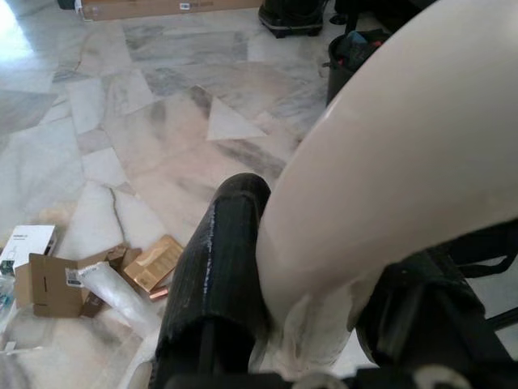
The real-world length of the box at pixel column 151, row 267 comes to approximately 0.137m.
Looking through the camera, the box at pixel column 151, row 267 is about 0.816m away.
